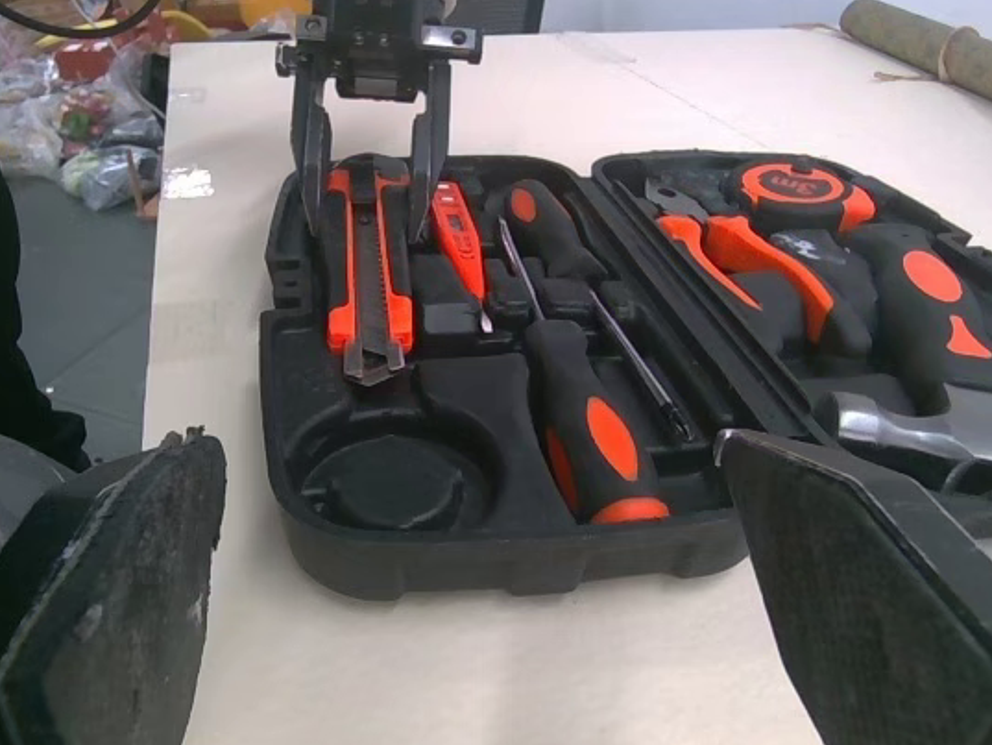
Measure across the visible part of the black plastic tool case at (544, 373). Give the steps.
Actual size ≈ 21.2 cm
Opposite edges: (261, 382), (885, 364)
Size in pixels = √((885 - 261)² + (382 - 364)²) = 624 px
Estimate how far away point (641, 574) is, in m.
0.187
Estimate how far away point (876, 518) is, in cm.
6.7
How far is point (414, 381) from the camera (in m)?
0.231
